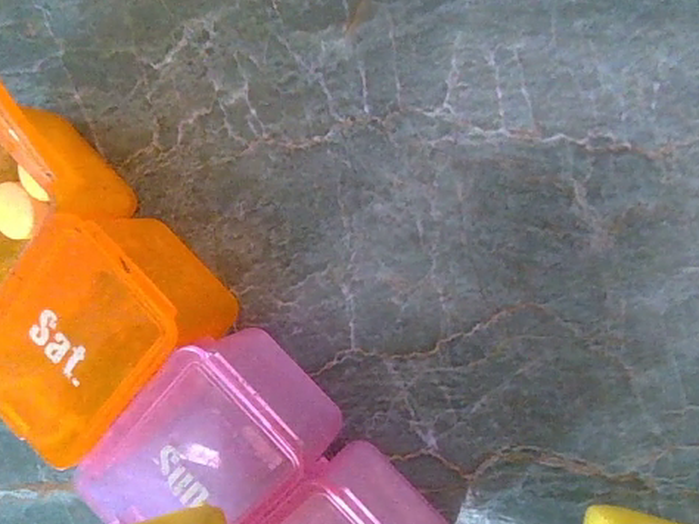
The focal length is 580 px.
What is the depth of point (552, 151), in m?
0.09
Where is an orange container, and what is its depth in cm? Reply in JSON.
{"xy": [101, 298], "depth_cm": 9.1}
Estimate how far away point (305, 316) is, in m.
0.11
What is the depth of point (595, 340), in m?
0.10
